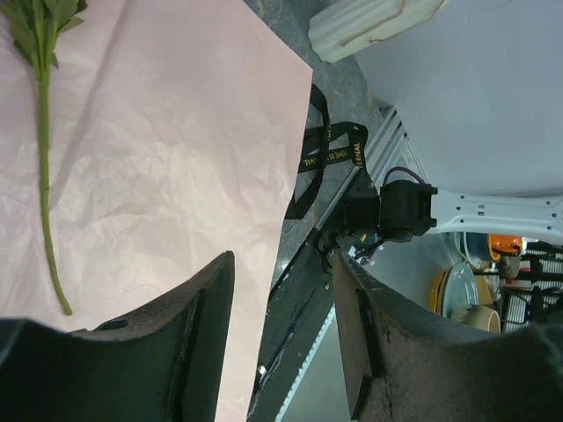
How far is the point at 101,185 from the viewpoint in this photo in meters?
0.33

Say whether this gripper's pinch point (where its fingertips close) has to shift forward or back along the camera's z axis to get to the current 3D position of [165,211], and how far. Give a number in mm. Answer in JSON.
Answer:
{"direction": "forward", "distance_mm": 222}

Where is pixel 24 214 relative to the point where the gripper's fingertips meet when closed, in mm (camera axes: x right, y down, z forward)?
(-217, -17, 135)

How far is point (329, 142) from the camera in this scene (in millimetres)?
577

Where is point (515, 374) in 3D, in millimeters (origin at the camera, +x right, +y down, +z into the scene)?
(24, 17, 36)

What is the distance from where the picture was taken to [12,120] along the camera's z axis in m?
0.28

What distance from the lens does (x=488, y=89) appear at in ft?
2.09

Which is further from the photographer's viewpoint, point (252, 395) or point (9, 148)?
point (252, 395)

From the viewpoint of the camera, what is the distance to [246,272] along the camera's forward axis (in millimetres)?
444

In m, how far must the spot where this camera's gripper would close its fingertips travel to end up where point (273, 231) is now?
0.33

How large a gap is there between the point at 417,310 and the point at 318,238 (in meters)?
0.46

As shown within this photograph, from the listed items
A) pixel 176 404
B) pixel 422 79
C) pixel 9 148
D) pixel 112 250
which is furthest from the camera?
pixel 422 79

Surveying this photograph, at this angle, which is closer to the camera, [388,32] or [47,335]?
[47,335]

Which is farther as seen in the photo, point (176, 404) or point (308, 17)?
point (308, 17)

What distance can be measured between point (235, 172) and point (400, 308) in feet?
1.20

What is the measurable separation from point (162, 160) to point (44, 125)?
0.11 m

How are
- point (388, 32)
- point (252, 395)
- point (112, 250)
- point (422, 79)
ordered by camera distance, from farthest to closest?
point (422, 79) → point (388, 32) → point (252, 395) → point (112, 250)

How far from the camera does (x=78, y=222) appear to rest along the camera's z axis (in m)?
0.31

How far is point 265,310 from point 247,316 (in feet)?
0.09

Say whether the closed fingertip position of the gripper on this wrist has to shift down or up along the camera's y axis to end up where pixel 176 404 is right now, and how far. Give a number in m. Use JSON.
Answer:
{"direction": "down", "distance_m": 0.021}

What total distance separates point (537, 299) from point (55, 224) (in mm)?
4265

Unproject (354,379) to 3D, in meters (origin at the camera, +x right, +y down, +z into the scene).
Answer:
(0.020, 0.048, 0.099)

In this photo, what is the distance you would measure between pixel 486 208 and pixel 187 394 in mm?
500

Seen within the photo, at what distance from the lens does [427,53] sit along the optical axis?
64.6cm

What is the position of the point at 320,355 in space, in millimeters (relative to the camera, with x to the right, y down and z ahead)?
(53, 222, 533)

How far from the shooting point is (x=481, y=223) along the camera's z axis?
474 mm

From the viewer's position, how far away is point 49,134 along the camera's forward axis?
301 millimetres
